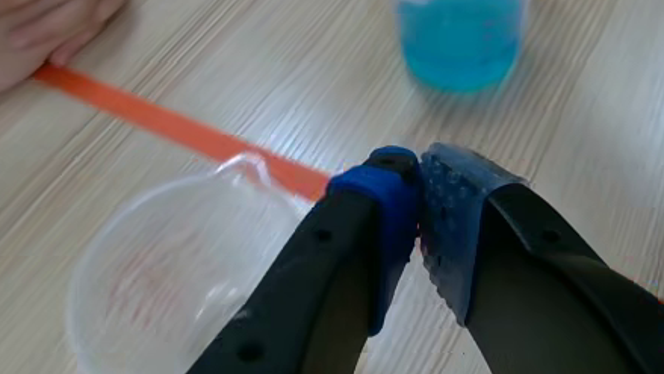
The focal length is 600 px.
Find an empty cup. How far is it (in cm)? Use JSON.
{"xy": [168, 288], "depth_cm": 26.4}
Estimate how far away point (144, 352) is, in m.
0.250
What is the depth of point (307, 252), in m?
0.087
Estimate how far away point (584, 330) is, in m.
0.074
